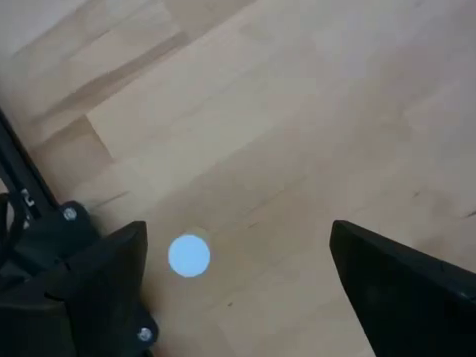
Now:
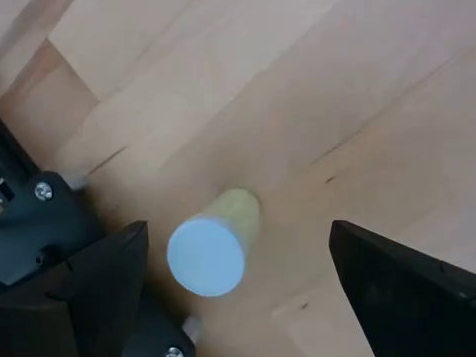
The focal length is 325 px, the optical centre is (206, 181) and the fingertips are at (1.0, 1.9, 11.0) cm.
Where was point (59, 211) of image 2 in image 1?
[78, 229]
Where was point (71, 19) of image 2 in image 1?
[107, 106]
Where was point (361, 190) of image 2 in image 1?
[267, 234]
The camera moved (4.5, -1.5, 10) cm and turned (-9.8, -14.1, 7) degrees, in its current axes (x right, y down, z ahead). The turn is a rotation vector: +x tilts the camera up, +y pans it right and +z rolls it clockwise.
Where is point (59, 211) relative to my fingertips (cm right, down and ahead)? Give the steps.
Same point in image 1: (78, 229)
Lens distortion: small
Without the rotation = (78, 229) rotated by (9.8, 14.1, -7) degrees = (168, 181)
Disparity in x = 168 - 59 = 109 px
Pixels from centre = 168 - 206 = -38 px
Depth = (focal length * move right - pixels from centre * move ahead) / disparity = (325 * 4.5 - (-38) * 10) / 109 = (1462.5 - (-380)) / 109 = 1842.5 / 109 = 16.9 cm
Right of the camera = (x - centre x) * depth / focal length = (59 - 206) * 16.9 / 325 = -7.6 cm
Down from the camera = (y - centre y) * depth / focal length = (211 - 181) * 16.9 / 325 = 1.6 cm
From the fingertips = (right, down, depth) - fingertips = (-7.6, 1.6, 16.9) - (1.0, 1.9, 11.0) = (-8.6, -0.3, 5.9) cm
Between the fingers? no
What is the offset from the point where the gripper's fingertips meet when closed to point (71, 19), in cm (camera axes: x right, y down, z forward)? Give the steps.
Same point in image 1: (107, 106)
Lens distortion: small
Without the rotation = (107, 106) rotated by (9.8, 14.1, -7) degrees = (175, 58)
Disparity in x = 175 - 71 = 104 px
Pixels from centre = 175 - 206 = -31 px
Depth = (focal length * move right - pixels from centre * move ahead) / disparity = (325 * 4.5 - (-31) * 10) / 104 = (1462.5 - (-310)) / 104 = 1772.5 / 104 = 17.0 cm
Right of the camera ~ -7.2 cm
Down from the camera ~ -8.6 cm
From the fingertips = (right, down, depth) - fingertips = (-7.2, -8.6, 17.0) - (1.0, 1.9, 11.0) = (-8.2, -10.5, 6.0) cm
Between the fingers? no
